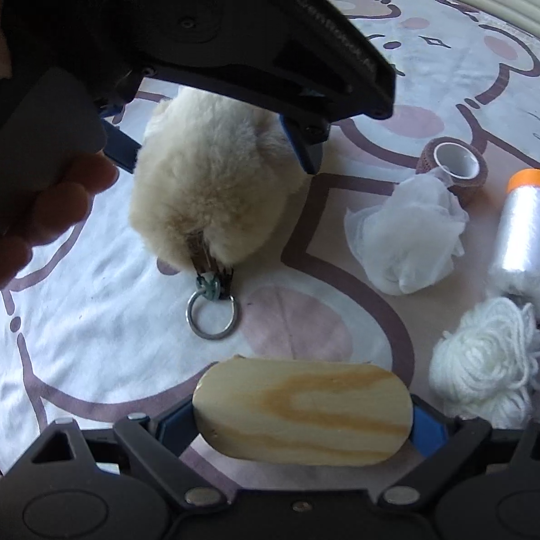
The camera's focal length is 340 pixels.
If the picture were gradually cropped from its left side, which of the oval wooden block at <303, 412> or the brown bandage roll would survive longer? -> the brown bandage roll
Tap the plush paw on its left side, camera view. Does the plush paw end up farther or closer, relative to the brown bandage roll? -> closer
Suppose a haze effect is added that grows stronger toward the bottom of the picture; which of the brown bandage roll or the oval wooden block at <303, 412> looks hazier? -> the oval wooden block
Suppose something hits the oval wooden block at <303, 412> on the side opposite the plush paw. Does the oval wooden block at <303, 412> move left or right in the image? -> left
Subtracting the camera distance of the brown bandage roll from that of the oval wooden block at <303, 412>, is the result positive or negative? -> negative
